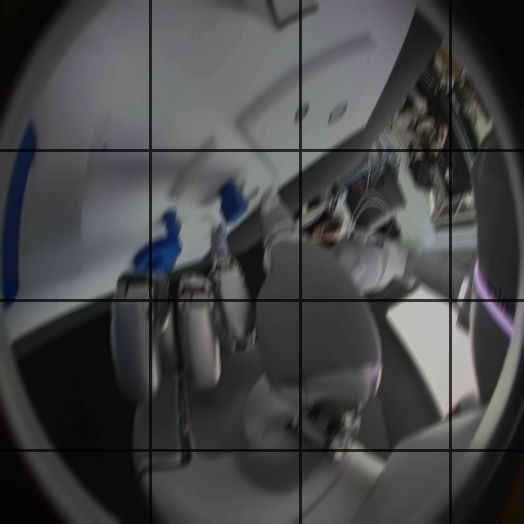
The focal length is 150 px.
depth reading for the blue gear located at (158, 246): 13.1 centimeters
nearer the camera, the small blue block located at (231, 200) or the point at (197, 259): The small blue block located at (231, 200)
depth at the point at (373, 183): 105.2 centimeters
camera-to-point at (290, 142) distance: 11.6 centimeters
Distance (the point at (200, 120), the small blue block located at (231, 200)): 5.9 centimeters
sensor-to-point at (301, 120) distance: 9.3 centimeters
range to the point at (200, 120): 6.1 centimeters
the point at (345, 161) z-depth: 31.2 centimeters
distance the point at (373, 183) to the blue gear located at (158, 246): 159.1 centimeters
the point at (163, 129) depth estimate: 5.1 centimeters
